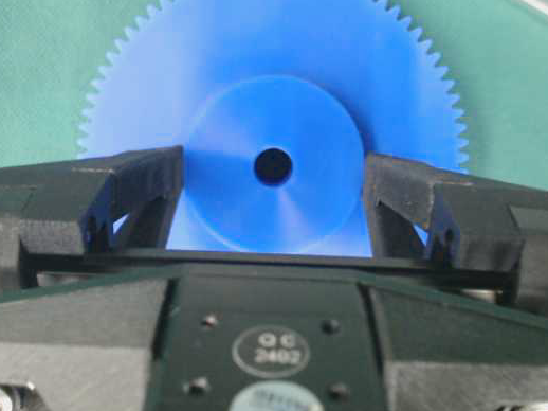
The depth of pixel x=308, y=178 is 20 cm.
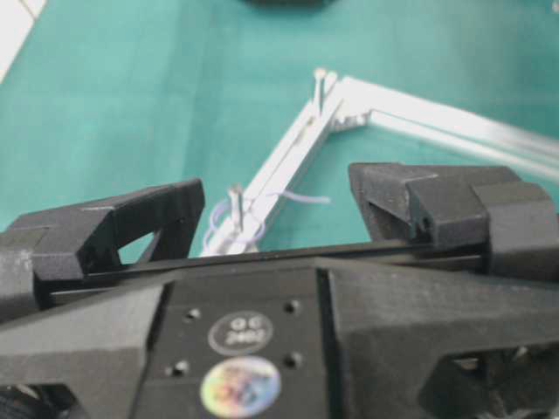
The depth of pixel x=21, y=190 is 49 cm.
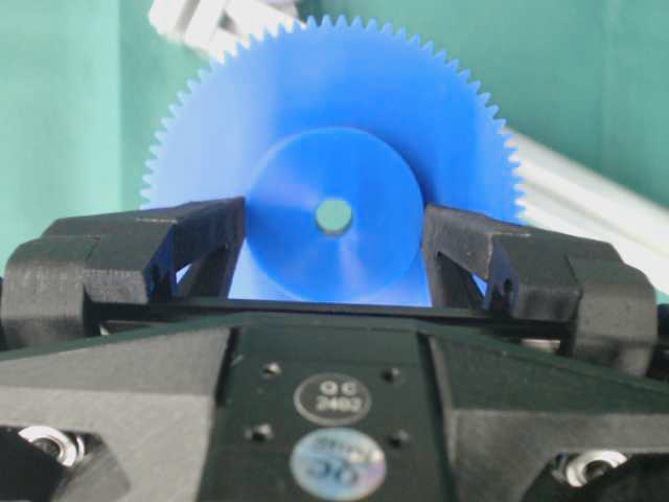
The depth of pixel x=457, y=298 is 17 cm.
